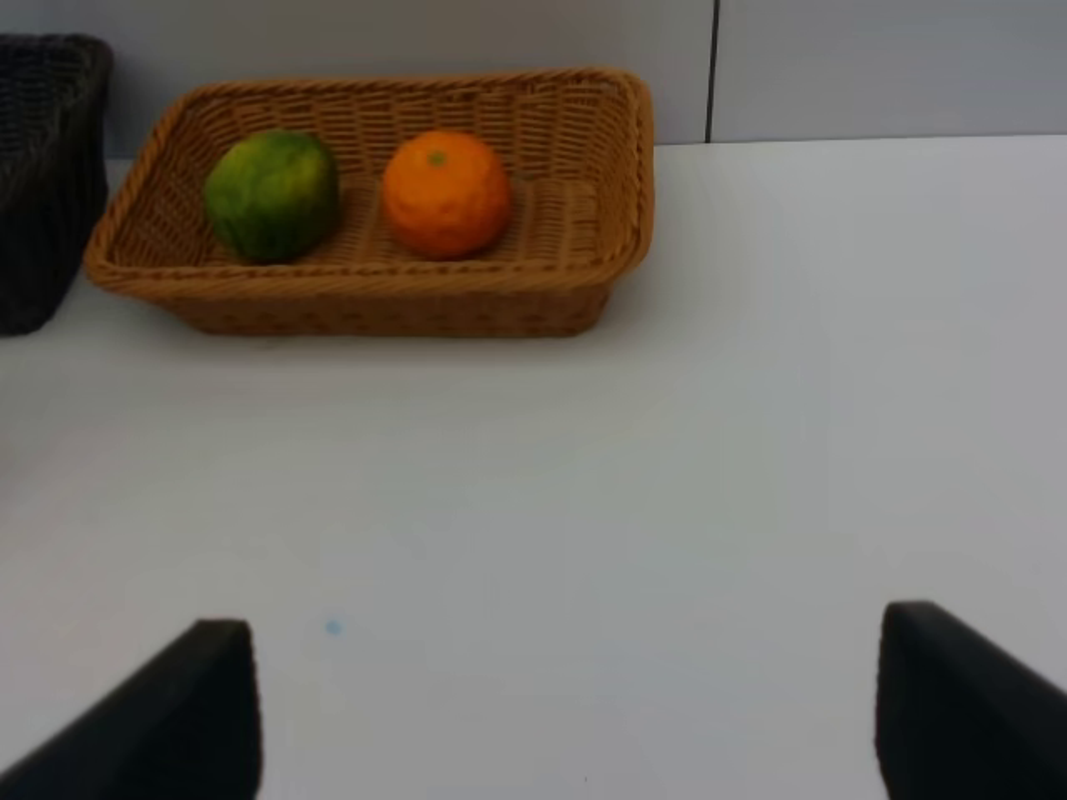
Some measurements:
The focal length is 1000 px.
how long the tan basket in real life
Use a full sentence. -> The physical length of the tan basket comes to roughly 29.3 cm.
